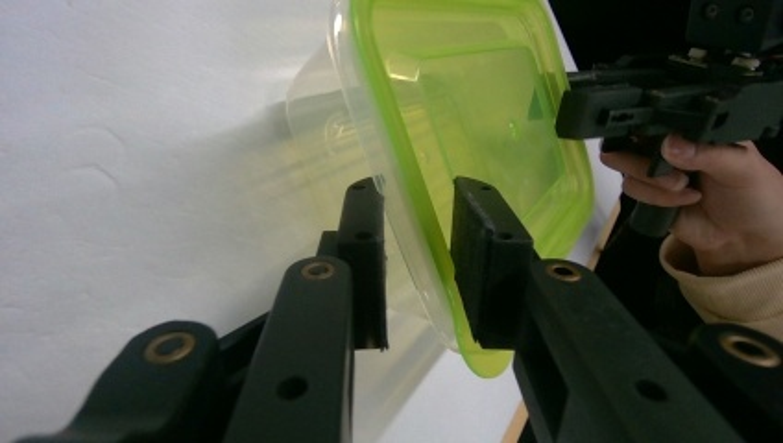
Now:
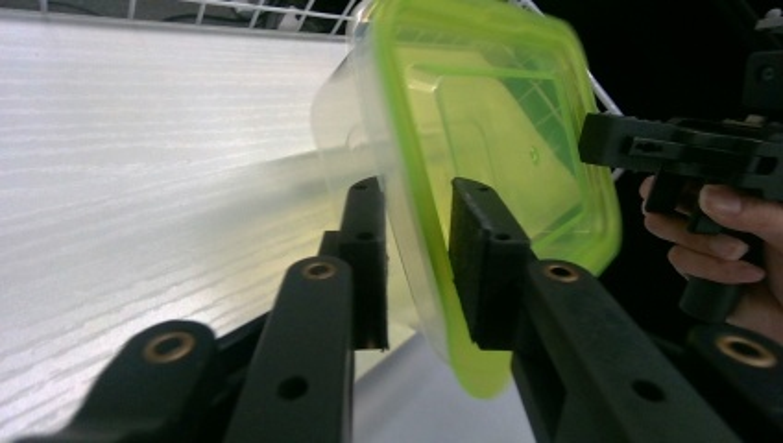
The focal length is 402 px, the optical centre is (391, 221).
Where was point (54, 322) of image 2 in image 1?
out of view
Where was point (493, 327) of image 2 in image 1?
on the gripper
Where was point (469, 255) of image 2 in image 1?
on the gripper
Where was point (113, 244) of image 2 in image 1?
out of view
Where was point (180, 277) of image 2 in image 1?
out of view
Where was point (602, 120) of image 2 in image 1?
moved
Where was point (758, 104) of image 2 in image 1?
moved
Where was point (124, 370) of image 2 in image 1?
on the gripper
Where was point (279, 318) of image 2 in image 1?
on the gripper
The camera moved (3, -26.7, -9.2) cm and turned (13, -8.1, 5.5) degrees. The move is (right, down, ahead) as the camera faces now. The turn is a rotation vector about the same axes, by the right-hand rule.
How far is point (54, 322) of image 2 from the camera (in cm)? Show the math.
Same point in image 1: out of view, so can't triangulate
Depth by eye ≈ 23.8 cm
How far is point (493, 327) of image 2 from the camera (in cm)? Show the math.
Same point in image 1: it moves with the camera, so can't triangulate
Depth by eye ≈ 8.8 cm
